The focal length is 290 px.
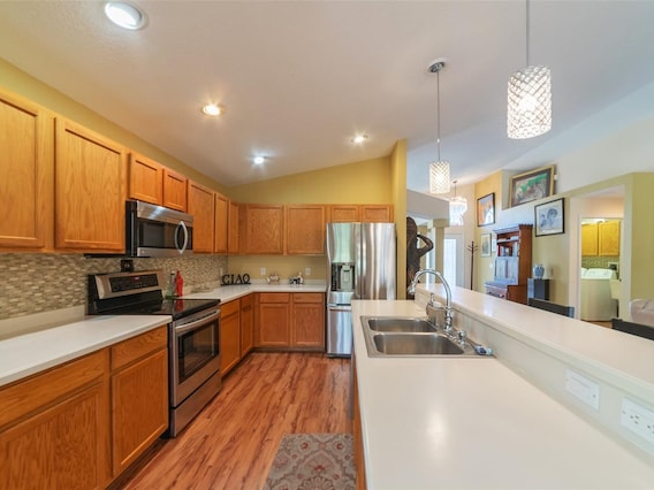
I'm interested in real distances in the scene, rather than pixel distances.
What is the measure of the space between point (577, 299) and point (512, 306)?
16.1ft

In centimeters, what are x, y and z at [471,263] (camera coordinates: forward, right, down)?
(819, 430, 56)

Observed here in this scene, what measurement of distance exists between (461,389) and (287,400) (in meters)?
2.08

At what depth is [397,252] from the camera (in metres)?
3.81

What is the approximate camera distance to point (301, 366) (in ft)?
11.2

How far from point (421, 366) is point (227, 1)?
194 centimetres

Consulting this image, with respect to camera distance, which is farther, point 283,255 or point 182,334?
point 283,255

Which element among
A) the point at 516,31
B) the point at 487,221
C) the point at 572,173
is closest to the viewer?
the point at 516,31

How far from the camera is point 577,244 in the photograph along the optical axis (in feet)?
16.1

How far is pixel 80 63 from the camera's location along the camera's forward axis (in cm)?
172

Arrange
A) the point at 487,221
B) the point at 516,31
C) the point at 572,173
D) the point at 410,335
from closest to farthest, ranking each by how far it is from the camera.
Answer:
the point at 410,335 → the point at 516,31 → the point at 572,173 → the point at 487,221

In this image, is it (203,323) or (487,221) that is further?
(487,221)

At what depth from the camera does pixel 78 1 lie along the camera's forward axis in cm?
133

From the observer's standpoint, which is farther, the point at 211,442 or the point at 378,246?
the point at 378,246

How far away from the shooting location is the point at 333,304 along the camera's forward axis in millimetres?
3712

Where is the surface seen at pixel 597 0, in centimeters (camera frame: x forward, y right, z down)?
(181, 181, -164)

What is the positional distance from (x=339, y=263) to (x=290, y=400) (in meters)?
1.70

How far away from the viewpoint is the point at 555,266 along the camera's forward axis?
5306mm

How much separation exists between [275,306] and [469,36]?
3.43 meters

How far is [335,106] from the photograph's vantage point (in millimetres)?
2626

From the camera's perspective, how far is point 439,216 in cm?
577

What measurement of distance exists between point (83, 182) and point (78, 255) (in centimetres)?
61

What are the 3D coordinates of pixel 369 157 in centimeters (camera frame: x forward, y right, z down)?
(429, 65, -134)
